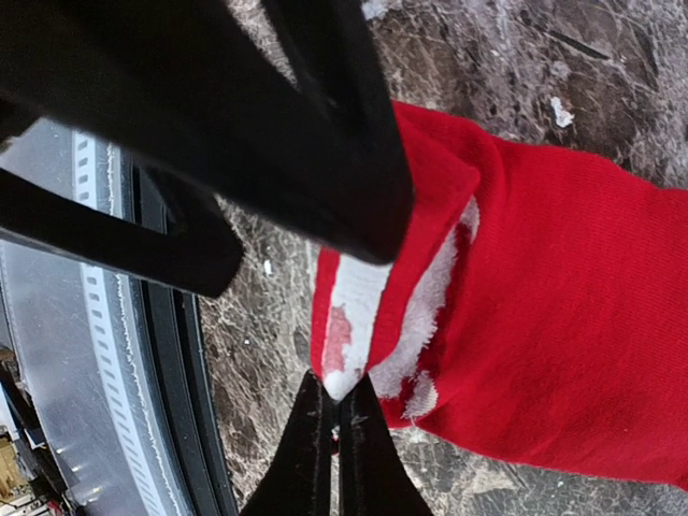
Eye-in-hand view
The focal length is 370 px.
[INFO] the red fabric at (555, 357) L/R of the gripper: Right
